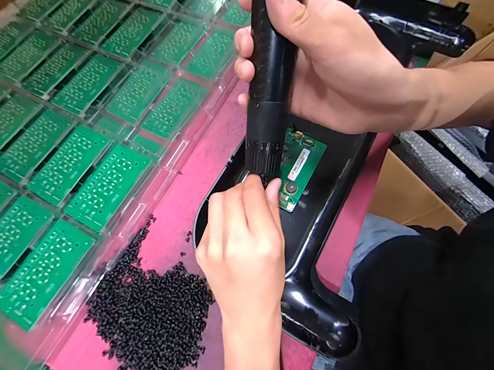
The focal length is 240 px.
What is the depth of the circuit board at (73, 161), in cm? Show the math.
Endpoints: (95, 131), (41, 197)
Physical size ≈ 11.5 cm
Size in pixels = √((95 - 41)² + (197 - 131)²) = 85 px
Depth = focal length · physical size / size in pixels = 240 · 11.5 / 85 = 32.5 cm
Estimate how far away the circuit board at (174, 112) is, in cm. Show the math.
Endpoints: (196, 83), (153, 133)
Physical size ≈ 9.9 cm
Size in pixels = √((196 - 153)² + (133 - 83)²) = 66 px
Depth = focal length · physical size / size in pixels = 240 · 9.9 / 66 = 36.0 cm
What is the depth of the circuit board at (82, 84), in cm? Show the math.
Endpoints: (113, 59), (65, 109)
Physical size ≈ 10.9 cm
Size in pixels = √((113 - 65)² + (109 - 59)²) = 69 px
Depth = focal length · physical size / size in pixels = 240 · 10.9 / 69 = 37.9 cm
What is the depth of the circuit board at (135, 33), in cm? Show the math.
Endpoints: (153, 10), (112, 54)
Physical size ≈ 10.1 cm
Size in pixels = √((153 - 112)² + (54 - 10)²) = 60 px
Depth = focal length · physical size / size in pixels = 240 · 10.1 / 60 = 40.4 cm
